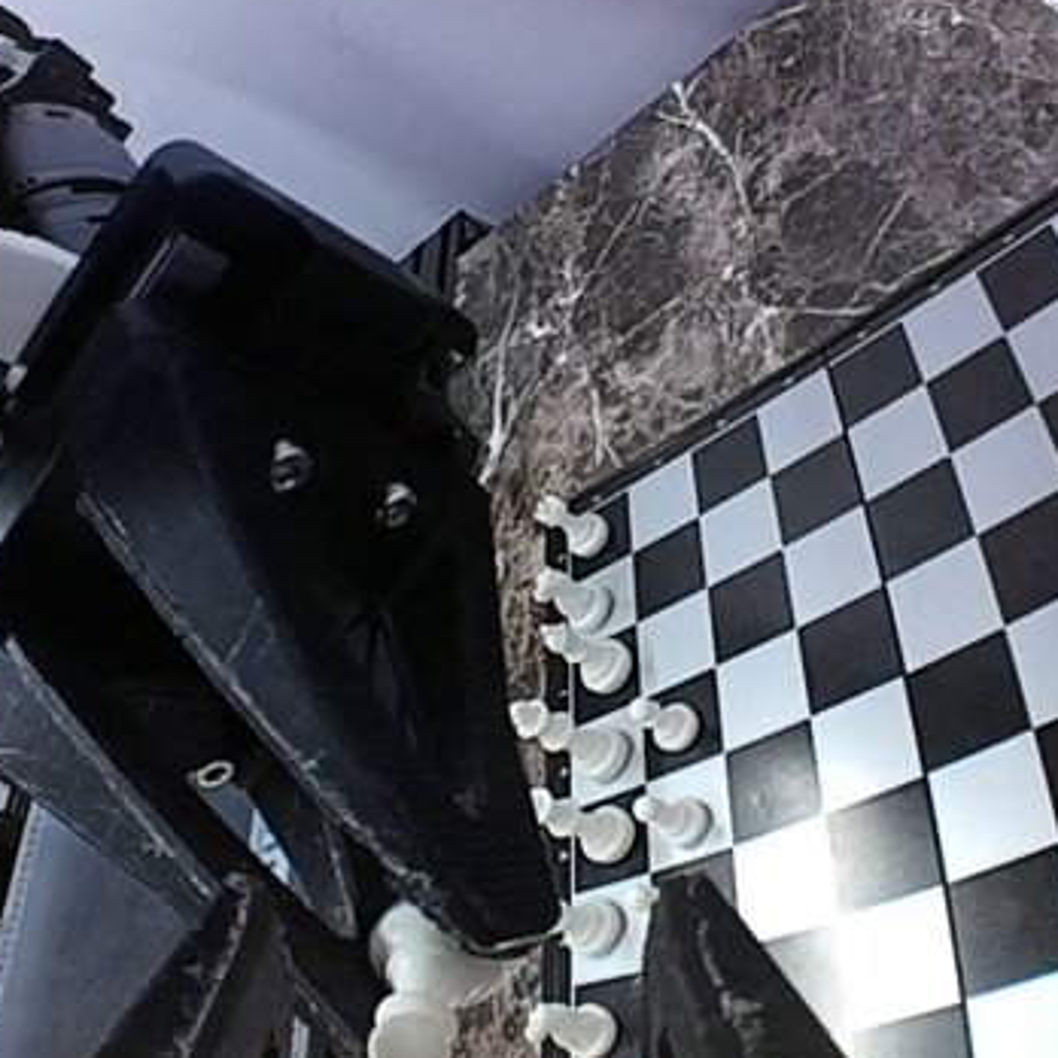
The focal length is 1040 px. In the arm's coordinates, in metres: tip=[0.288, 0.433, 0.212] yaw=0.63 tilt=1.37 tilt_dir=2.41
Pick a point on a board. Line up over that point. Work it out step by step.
Board: at (1041, 606)
Where the gripper would land: (528, 946)
Gap right in the picture ≈ 0.033 m
Gap up in the picture ≈ 0.111 m
Picture right, in the arm's axes = (cos(yaw), sin(yaw)) = (cos(0.63), sin(0.63)) = (0.808, 0.589)
Picture up, in the arm's axes = (-sin(yaw), cos(yaw)) = (-0.589, 0.808)
Move = gap right × picture right + gap up × picture up = 0.033 × (0.808, 0.589) + 0.111 × (-0.589, 0.808) = (-0.039, 0.109) m
New position = tip + move = (0.288, 0.433) + (-0.039, 0.109) = (0.249, 0.542) m
Distance to move = √((-0.039)² + 0.109²) = 0.116 m
Already lined up (within 0.02 m)? 0.116 ≥ 0.02, so no
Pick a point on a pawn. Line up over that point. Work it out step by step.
Pawn: at (582, 600)
Where the gripper would land: (528, 946)
Gap right in the picture ≈ -0.116 m, after correcting for the viewing angle (in raw pixels, the point is right of the landing spot)
Gap up in the picture ≈ 0.195 m
Picture right, in the arm's axes = (cos(yaw), sin(yaw)) = (cos(0.63), sin(0.63)) = (0.808, 0.589)
Picture up, in the arm's axes = (-sin(yaw), cos(yaw)) = (-0.589, 0.808)
Move = gap right × picture right + gap up × picture up = -0.116 × (0.808, 0.589) + 0.195 × (-0.589, 0.808) = (-0.209, 0.089) m
New position = tip + move = (0.288, 0.433) + (-0.209, 0.089) = (0.079, 0.522) m
Distance to move = √((-0.209)² + 0.089²) = 0.227 m
Already lined up (within 0.02 m)? 0.227 ≥ 0.02, so no
